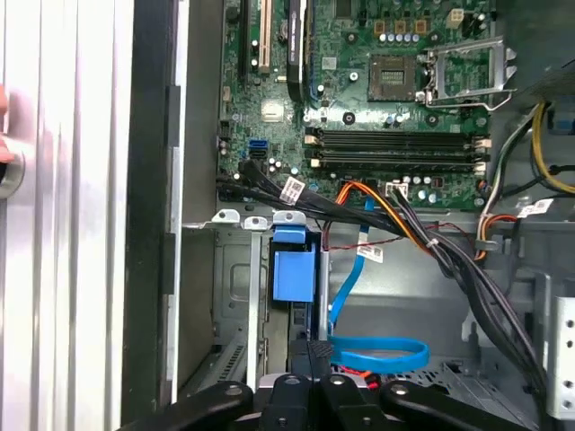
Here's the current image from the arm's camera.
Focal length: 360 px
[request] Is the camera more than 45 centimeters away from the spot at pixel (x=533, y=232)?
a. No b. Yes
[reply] a.
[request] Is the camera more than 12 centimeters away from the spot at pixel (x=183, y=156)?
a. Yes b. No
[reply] a.
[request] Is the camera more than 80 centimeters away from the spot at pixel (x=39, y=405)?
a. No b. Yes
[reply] a.
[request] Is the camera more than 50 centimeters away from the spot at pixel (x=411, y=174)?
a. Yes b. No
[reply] b.
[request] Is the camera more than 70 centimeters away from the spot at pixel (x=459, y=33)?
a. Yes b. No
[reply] b.
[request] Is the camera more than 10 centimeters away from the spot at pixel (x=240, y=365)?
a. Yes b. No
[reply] a.
